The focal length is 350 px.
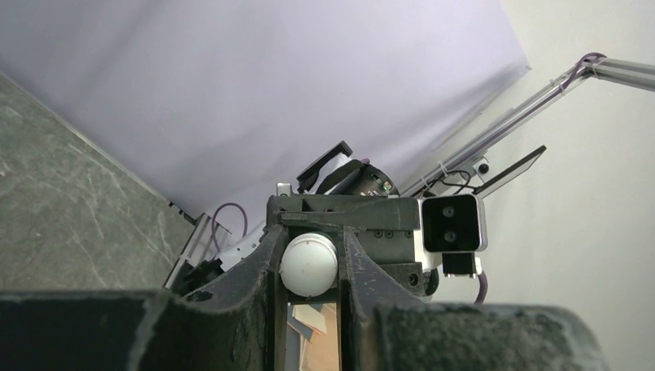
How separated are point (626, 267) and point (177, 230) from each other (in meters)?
1.560

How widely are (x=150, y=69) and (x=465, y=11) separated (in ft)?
2.258

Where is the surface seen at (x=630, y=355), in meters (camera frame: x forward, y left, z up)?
(1.532, -1.374, -0.769)

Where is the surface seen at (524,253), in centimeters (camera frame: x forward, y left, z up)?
(123.9, -71.6, -24.6)

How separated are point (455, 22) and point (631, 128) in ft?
2.279

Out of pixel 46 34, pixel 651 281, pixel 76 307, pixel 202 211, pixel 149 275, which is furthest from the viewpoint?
pixel 651 281

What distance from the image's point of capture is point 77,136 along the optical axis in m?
0.739

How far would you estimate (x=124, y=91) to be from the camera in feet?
2.508

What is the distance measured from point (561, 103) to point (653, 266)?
2.760 feet

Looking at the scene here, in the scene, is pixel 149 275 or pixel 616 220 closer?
pixel 149 275

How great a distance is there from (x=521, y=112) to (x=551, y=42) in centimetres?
24.0

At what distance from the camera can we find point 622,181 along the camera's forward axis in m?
1.095

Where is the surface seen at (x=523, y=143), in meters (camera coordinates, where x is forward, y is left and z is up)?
(1.015, -0.582, 0.125)

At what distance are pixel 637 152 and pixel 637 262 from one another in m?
0.489

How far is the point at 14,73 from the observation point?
739 mm

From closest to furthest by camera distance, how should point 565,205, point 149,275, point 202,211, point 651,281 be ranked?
point 149,275 → point 202,211 → point 565,205 → point 651,281

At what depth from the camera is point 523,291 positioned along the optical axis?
1.338 m

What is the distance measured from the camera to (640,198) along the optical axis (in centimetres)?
113.0

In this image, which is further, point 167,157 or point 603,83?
point 603,83

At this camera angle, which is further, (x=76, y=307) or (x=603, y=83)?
(x=603, y=83)

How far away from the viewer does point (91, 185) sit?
68.6cm

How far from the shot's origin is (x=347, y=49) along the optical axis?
2.471ft

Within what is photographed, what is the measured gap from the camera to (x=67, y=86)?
0.754 m
